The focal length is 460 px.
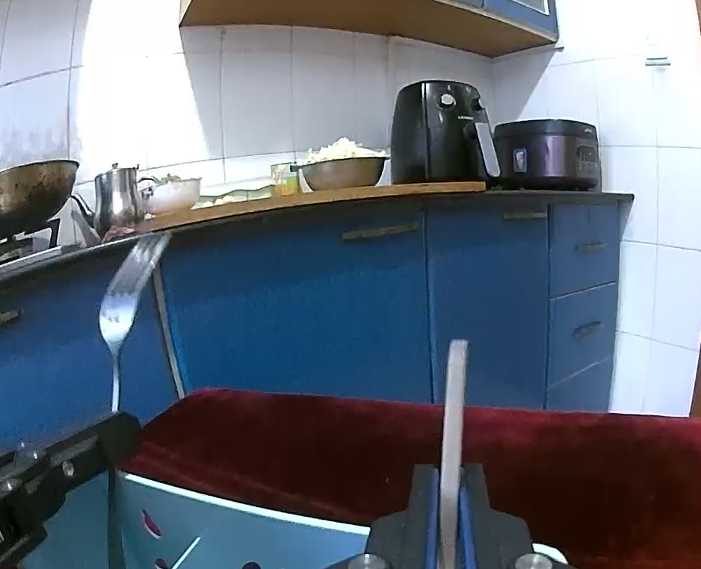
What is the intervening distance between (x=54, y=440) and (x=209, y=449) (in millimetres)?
253

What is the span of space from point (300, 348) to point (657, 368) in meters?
1.105

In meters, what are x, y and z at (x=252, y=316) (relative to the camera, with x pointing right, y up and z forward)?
(-0.146, -0.045, 0.671)

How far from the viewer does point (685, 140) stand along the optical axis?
38.66 inches

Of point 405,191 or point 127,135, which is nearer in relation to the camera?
point 405,191

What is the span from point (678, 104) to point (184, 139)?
1.304m

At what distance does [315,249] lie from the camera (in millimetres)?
713

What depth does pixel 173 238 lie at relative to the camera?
0.600 m

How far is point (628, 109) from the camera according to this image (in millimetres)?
1116

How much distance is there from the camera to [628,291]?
1217 mm

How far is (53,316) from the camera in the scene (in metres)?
0.519

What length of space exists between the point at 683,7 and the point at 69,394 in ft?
5.366

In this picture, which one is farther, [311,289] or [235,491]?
[311,289]

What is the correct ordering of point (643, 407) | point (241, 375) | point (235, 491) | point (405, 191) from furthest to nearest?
point (643, 407)
point (405, 191)
point (241, 375)
point (235, 491)

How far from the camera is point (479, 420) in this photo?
36.7cm

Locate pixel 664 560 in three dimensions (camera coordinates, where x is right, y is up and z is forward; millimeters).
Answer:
(163, -144, 168)

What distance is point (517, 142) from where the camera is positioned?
1.184 metres

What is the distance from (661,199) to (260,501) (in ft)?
4.241

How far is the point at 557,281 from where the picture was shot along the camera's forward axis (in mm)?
1051

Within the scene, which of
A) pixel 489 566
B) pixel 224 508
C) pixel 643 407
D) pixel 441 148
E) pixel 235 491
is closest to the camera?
pixel 489 566

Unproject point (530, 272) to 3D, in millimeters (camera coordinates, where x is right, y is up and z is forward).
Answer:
(408, 36, 993)

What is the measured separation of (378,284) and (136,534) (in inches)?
25.26

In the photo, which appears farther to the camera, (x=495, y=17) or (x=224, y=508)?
(x=495, y=17)
